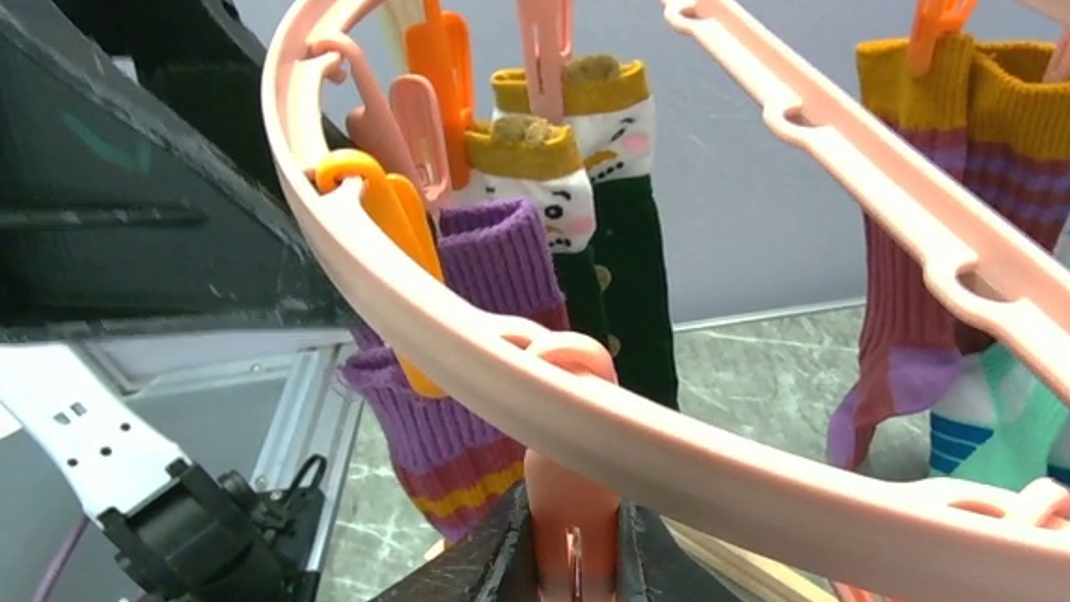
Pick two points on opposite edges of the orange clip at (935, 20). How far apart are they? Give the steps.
True size ≈ 2.0 cm
Opposite edges: (916, 15), (961, 27)
Size in pixels = √((961 − 916)² + (27 − 15)²) = 47 px
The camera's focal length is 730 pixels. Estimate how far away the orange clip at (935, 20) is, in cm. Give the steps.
Distance = focal length × true size / size in pixels = 730 × 2.0 / 47 = 31.1 cm
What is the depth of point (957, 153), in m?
0.35
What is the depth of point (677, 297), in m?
0.74
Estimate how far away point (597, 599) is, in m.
0.14
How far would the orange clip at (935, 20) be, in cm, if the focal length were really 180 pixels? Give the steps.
Distance = focal length × true size / size in pixels = 180 × 2.0 / 47 = 7.7 cm
